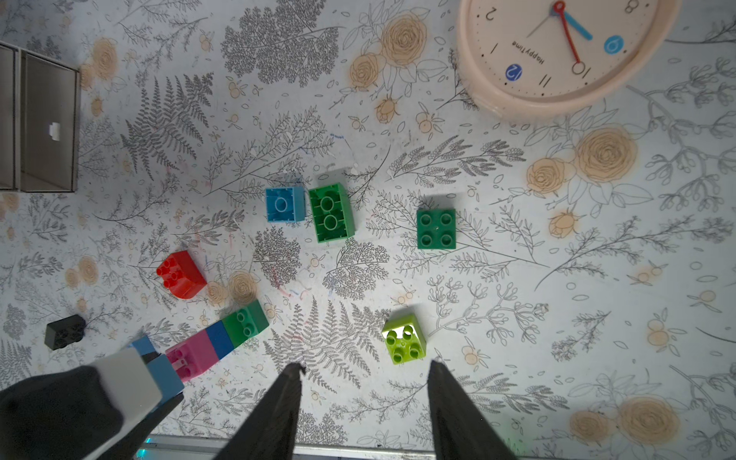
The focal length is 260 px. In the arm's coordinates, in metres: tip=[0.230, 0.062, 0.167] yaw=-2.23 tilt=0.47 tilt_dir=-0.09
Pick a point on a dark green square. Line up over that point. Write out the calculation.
Dark green square: pixel (436, 229)
Going straight down, the gripper lands at: (409, 274)
Error right in the picture ~ 0.023 m
Error up in the picture ~ 0.042 m
Picture right, in the arm's axes = (cos(yaw), sin(yaw)) = (cos(-2.23), sin(-2.23)) = (-0.612, -0.790)
Picture up, in the arm's axes = (-sin(yaw), cos(yaw)) = (0.790, -0.612)
Move = error right * picture right + error up * picture up = 0.023 * (-0.612, -0.790) + 0.042 * (0.790, -0.612) = (0.019, -0.044) m
New position = tip + move = (0.230, 0.062) + (0.019, -0.044) = (0.249, 0.018) m
Distance to move = sqrt(0.019**2 + (-0.044)**2) = 0.048 m
Already lined up (within 0.02 m)? 0.048 >= 0.02, so no
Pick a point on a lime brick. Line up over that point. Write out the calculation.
Lime brick: pixel (404, 339)
Going straight down, the gripper lands at: (409, 274)
Error right in the picture ~ -0.001 m
Error up in the picture ~ -0.050 m
Picture right, in the arm's axes = (cos(yaw), sin(yaw)) = (cos(-2.23), sin(-2.23)) = (-0.612, -0.790)
Picture up, in the arm's axes = (-sin(yaw), cos(yaw)) = (0.790, -0.612)
Move = error right * picture right + error up * picture up = -0.001 * (-0.612, -0.790) + (-0.050) * (0.790, -0.612) = (-0.039, 0.031) m
New position = tip + move = (0.230, 0.062) + (-0.039, 0.031) = (0.191, 0.093) m
Distance to move = sqrt((-0.039)**2 + 0.031**2) = 0.050 m
Already lined up (within 0.02 m)? 0.050 >= 0.02, so no
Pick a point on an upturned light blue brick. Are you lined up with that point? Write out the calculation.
Upturned light blue brick: pixel (285, 204)
Going straight down, the gripper lands at: (409, 274)
Error right in the picture ~ -0.120 m
Error up in the picture ~ 0.062 m
Picture right, in the arm's axes = (cos(yaw), sin(yaw)) = (cos(-2.23), sin(-2.23)) = (-0.612, -0.790)
Picture up, in the arm's axes = (-sin(yaw), cos(yaw)) = (0.790, -0.612)
Move = error right * picture right + error up * picture up = -0.120 * (-0.612, -0.790) + 0.062 * (0.790, -0.612) = (0.122, 0.057) m
New position = tip + move = (0.230, 0.062) + (0.122, 0.057) = (0.352, 0.119) m
Distance to move = sqrt(0.122**2 + 0.057**2) = 0.135 m
Lined up (within 0.02 m)? 0.135 >= 0.02, so no
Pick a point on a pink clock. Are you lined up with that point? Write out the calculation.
Pink clock: pixel (557, 52)
Going straight down, the gripper lands at: (409, 274)
Error right in the picture ~ 0.100 m
Error up in the picture ~ 0.157 m
Picture right, in the arm's axes = (cos(yaw), sin(yaw)) = (cos(-2.23), sin(-2.23)) = (-0.612, -0.790)
Picture up, in the arm's axes = (-sin(yaw), cos(yaw)) = (0.790, -0.612)
Move = error right * picture right + error up * picture up = 0.100 * (-0.612, -0.790) + 0.157 * (0.790, -0.612) = (0.063, -0.175) m
New position = tip + move = (0.230, 0.062) + (0.063, -0.175) = (0.293, -0.113) m
Distance to move = sqrt(0.063**2 + (-0.175)**2) = 0.186 m
Lined up (within 0.02 m)? 0.186 >= 0.02, so no
